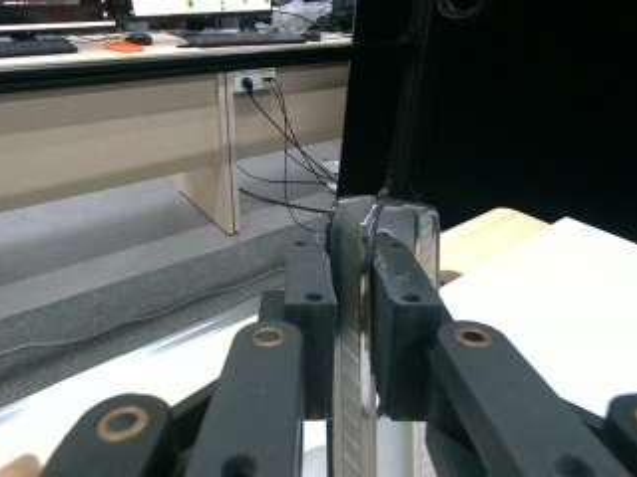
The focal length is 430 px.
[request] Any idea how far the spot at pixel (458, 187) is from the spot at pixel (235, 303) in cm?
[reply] 85
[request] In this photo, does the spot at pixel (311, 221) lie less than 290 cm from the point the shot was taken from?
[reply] yep
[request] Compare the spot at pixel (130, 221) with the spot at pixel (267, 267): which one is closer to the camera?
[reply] spot at pixel (267, 267)
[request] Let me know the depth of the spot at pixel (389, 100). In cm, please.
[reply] 144
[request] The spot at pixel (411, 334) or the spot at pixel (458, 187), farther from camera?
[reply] spot at pixel (458, 187)
